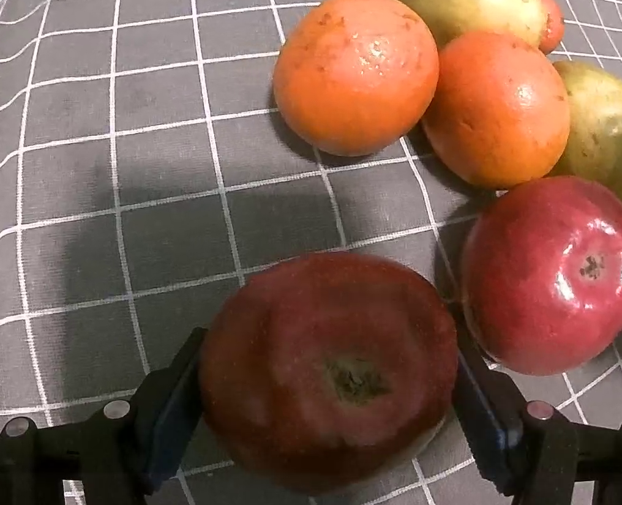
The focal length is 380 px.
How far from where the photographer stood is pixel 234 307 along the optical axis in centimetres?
8.9

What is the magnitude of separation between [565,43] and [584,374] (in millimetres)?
224

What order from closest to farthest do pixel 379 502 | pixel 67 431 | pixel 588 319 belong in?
pixel 67 431
pixel 588 319
pixel 379 502

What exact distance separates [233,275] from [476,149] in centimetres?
9.7

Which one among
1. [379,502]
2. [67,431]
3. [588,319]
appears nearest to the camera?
[67,431]

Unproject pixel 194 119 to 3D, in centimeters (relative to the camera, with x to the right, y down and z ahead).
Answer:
(-4.8, -5.4, 14.1)

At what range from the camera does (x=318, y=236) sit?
14.1 centimetres

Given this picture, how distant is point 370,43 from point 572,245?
85mm

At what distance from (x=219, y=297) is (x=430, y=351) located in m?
0.076

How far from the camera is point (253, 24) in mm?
157

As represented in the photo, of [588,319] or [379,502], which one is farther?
[379,502]

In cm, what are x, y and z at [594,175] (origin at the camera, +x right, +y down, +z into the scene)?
(12.3, -3.2, 12.7)

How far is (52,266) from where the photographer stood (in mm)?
111

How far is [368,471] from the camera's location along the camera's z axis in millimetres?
72

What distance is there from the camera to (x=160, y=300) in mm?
122

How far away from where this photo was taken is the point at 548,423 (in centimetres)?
6.4

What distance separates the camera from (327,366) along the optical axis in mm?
75

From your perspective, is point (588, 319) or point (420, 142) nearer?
point (588, 319)

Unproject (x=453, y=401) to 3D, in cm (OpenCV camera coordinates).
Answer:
(3.9, 4.1, 9.3)

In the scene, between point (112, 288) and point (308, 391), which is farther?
point (112, 288)

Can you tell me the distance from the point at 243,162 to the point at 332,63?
57mm

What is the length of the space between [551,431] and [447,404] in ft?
0.090

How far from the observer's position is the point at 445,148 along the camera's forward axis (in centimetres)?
13.3
